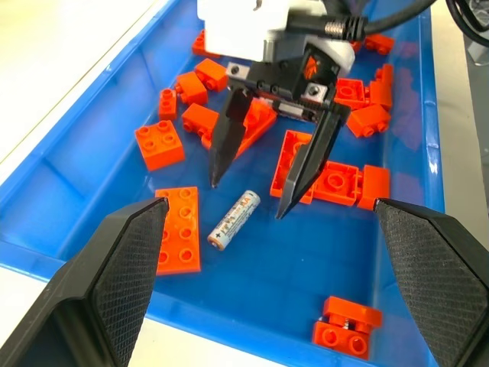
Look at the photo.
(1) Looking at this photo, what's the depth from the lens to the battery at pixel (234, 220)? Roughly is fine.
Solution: About 19 cm
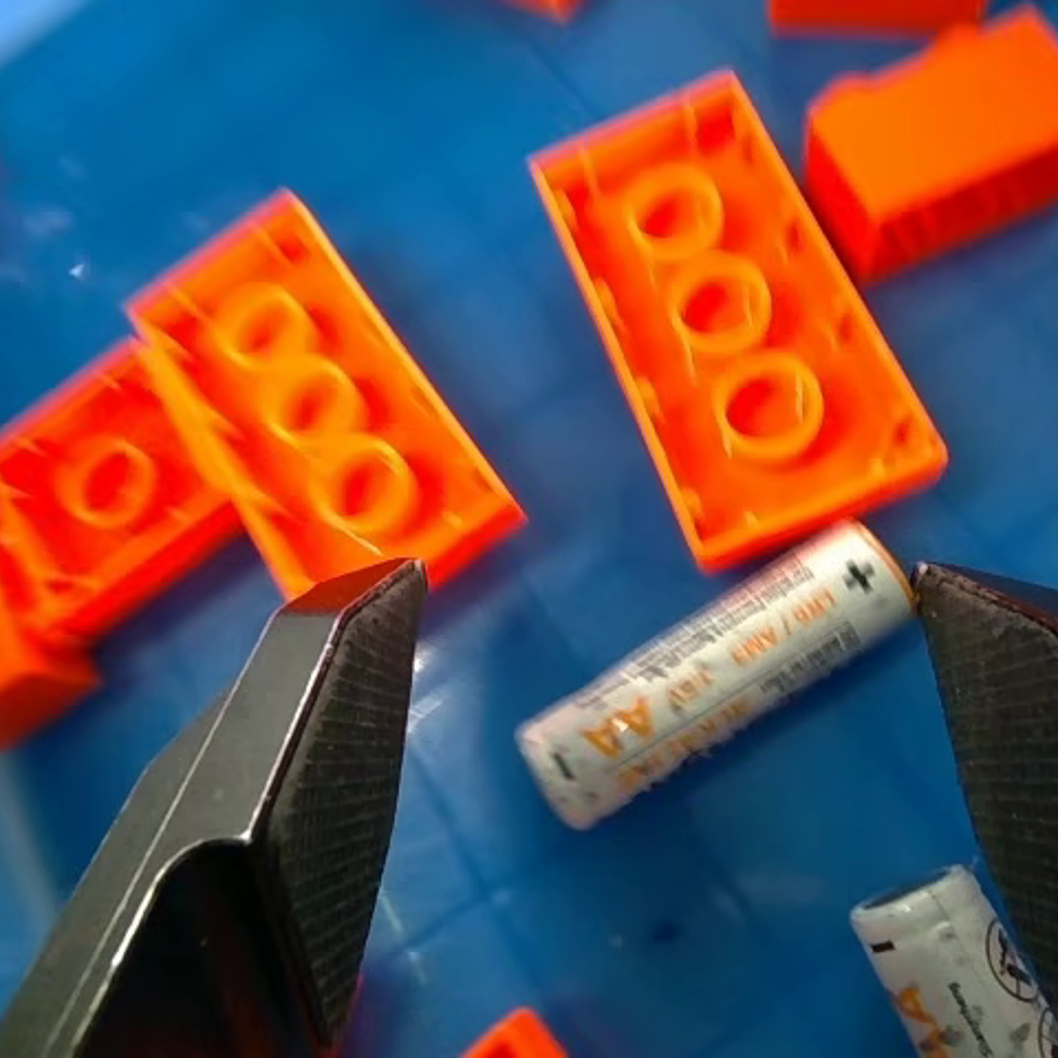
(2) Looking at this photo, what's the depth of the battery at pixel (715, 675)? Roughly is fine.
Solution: About 10 cm
